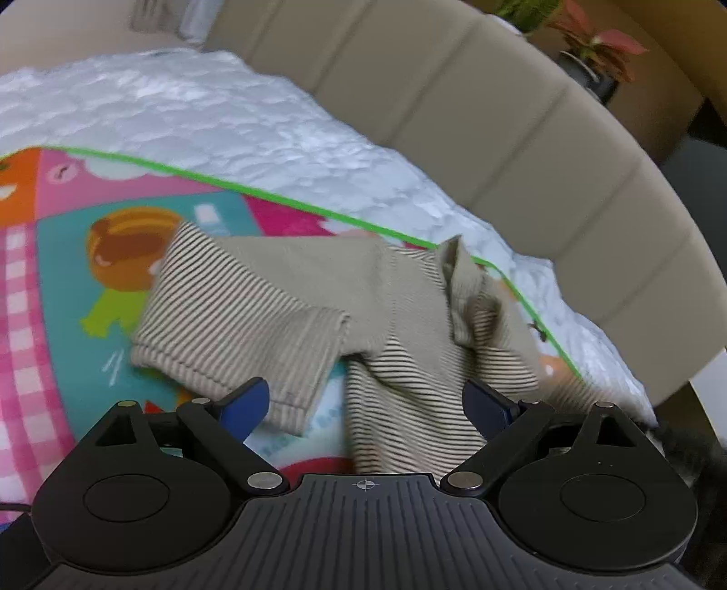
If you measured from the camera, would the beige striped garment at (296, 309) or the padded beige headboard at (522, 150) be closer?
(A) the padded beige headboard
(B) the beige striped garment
B
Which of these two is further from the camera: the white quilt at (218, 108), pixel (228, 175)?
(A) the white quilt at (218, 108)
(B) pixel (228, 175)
A
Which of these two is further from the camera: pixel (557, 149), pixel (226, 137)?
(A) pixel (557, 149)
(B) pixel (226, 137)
A
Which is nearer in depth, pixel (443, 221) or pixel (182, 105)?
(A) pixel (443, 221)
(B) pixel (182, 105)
B
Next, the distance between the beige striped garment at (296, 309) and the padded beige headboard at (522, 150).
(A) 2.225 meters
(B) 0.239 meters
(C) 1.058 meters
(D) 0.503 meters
D
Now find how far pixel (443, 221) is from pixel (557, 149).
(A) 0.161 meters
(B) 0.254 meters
B
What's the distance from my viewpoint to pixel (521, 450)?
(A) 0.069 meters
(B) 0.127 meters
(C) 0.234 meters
A
